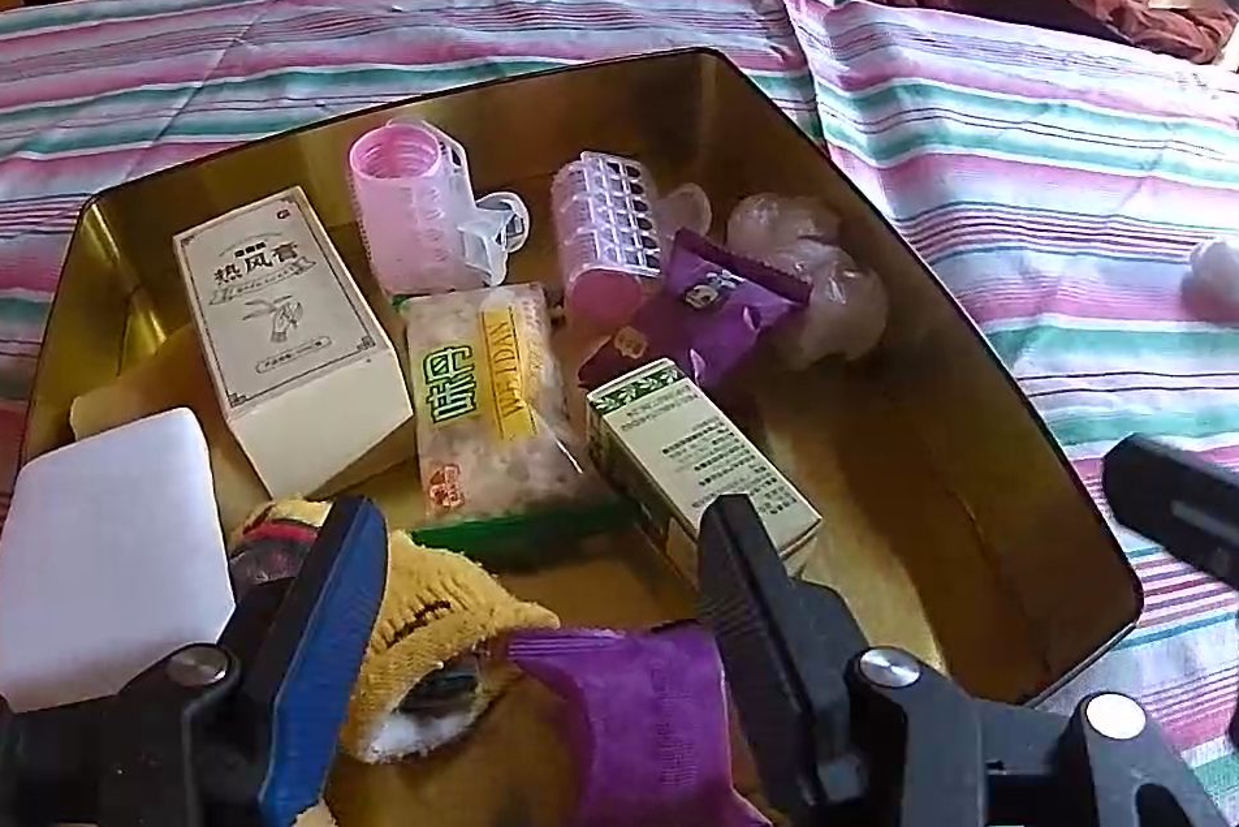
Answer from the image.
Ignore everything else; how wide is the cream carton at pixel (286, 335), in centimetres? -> 5.1 cm
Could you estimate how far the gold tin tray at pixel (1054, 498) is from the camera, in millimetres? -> 178 mm
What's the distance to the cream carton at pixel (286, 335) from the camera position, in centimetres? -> 22.4 cm
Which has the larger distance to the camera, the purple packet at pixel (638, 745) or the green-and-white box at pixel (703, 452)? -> the green-and-white box
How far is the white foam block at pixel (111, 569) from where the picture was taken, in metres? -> 0.144 m
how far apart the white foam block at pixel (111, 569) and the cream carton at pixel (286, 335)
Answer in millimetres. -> 94 mm
